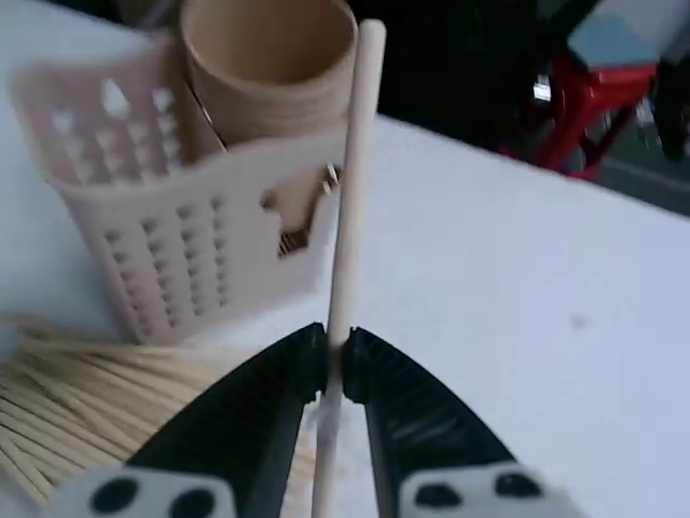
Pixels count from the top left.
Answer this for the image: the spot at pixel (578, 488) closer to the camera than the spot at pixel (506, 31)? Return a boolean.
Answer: True
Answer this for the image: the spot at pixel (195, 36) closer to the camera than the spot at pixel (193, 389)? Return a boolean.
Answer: True
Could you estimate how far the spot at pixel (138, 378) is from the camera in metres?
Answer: Around 0.293 metres
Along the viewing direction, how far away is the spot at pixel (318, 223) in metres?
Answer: Around 0.297 metres
